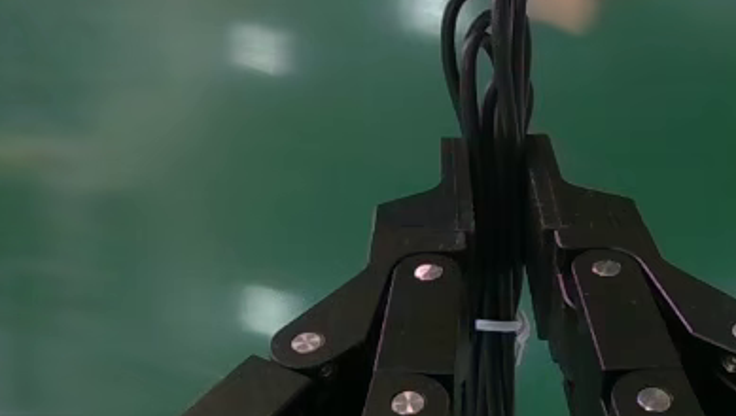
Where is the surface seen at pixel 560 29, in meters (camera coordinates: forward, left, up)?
(0.626, -0.151, 0.140)

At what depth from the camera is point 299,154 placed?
0.974 m

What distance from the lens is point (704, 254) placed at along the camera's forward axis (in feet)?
1.777

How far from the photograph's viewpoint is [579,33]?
0.610 meters

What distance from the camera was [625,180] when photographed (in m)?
0.589

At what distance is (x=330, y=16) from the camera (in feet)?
2.955

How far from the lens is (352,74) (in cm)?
87.0

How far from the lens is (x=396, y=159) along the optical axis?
81.8 cm

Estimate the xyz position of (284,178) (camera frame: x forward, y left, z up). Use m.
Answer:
(1.005, 0.098, 0.037)

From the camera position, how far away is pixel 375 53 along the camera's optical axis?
836mm

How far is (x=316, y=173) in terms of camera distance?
94.4cm
